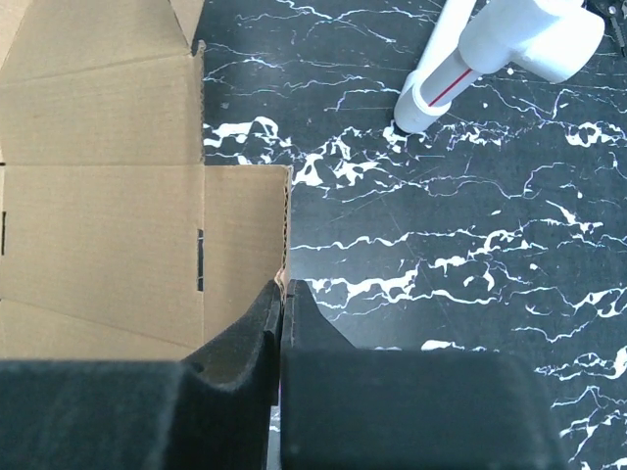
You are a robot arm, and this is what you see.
* **the spot at x=625, y=387 z distance from camera (cm):** 38.7
* **line length the spot at x=488, y=321 to the spot at x=625, y=387 (cm):** 15.1
* **depth difference (the spot at x=433, y=341 farther than the spot at x=98, y=220) (cm):** 12.3
* **measured distance the spot at x=472, y=92 to the spot at x=98, y=220 (cm):** 33.9
* **the spot at x=417, y=64 distance from lens (cm):** 38.9
* **measured depth of the spot at x=488, y=321 (cm):** 36.5
